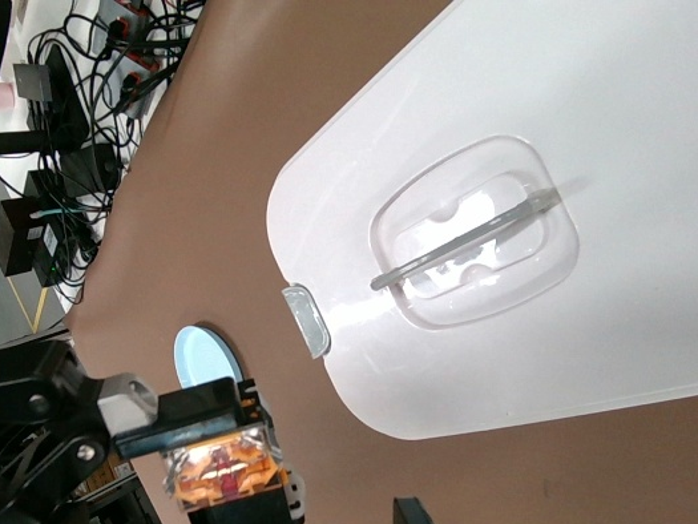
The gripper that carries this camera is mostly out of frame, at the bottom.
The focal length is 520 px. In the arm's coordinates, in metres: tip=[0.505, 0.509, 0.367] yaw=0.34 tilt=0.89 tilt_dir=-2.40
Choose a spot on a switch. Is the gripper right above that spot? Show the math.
Switch: pixel (228, 478)
Where the gripper would land: (285, 480)
Gap right in the picture: about -0.014 m
Gap up in the picture: about 0.000 m
Picture right, in the arm's axes = (cos(yaw), sin(yaw)) = (cos(0.34), sin(0.34)) = (0.943, 0.333)
Picture up, in the arm's axes = (-sin(yaw), cos(yaw)) = (-0.333, 0.943)
Move = gap right * picture right + gap up * picture up = -0.014 * (0.943, 0.333) + 0.000 * (-0.333, 0.943) = (-0.013, -0.005) m
Goal = tip + move = (0.505, 0.509) + (-0.013, -0.005) = (0.492, 0.504) m
Distance to move = sqrt((-0.013)^2 + (-0.005)^2) = 0.014 m
Lined up (within 0.02 m)? 0.014 < 0.02, so yes
